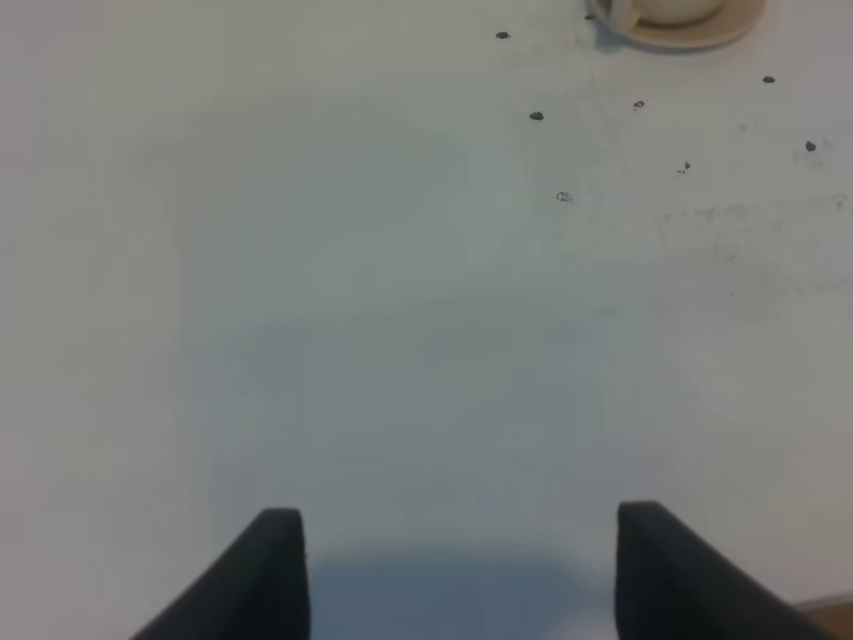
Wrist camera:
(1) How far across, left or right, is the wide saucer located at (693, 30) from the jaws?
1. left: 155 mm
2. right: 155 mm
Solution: 2.
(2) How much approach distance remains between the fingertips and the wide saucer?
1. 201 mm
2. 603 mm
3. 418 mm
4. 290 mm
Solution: 3.
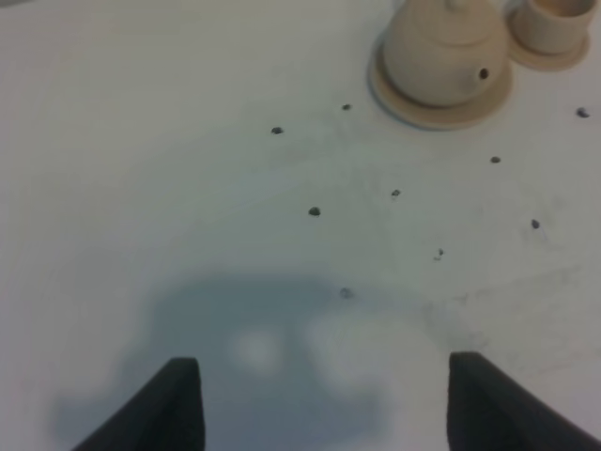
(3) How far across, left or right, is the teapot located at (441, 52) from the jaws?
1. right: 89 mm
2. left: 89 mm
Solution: 1.
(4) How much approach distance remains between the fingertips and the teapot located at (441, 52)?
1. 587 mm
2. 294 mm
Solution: 2.
